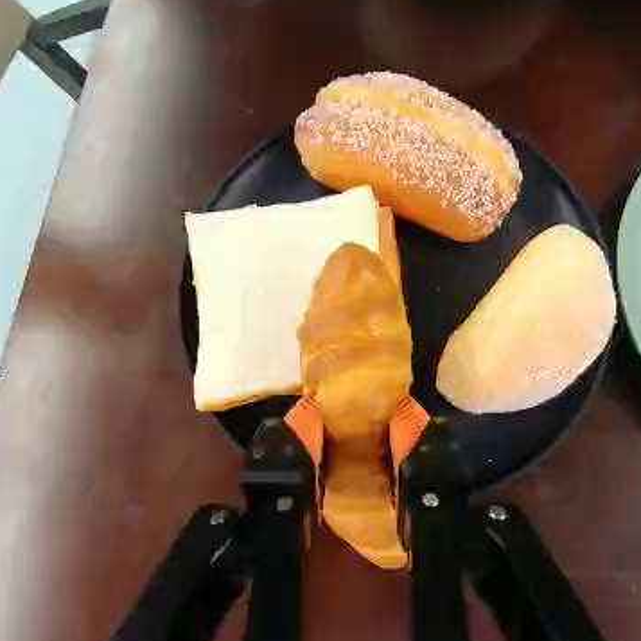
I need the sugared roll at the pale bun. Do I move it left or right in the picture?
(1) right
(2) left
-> 1
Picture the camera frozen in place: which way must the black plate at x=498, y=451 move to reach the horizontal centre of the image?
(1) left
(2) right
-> 1
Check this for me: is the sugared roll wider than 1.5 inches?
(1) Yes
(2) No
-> 1
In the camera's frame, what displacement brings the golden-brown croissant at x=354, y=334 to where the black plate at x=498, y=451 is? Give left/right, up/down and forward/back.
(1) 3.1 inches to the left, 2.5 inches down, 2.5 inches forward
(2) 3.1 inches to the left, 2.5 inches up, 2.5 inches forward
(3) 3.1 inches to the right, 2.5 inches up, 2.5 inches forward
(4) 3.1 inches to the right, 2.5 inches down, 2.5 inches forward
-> 4
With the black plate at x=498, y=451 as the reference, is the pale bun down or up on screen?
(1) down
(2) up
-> 2
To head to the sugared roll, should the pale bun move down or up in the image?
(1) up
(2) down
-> 1
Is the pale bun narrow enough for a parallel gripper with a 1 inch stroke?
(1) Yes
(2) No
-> 2
